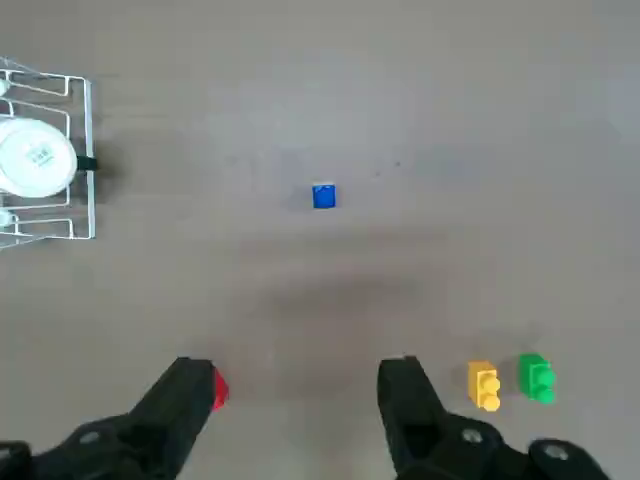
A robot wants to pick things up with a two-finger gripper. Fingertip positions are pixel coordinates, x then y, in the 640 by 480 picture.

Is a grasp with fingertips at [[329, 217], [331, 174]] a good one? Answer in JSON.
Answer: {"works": true}

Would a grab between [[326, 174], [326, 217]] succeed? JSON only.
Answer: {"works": true}

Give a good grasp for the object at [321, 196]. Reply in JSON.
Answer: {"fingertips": [[306, 197], [340, 195]]}

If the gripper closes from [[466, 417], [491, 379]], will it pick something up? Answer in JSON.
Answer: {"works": false, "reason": "finger_hits_object"}

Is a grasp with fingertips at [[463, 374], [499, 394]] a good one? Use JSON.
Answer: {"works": true}

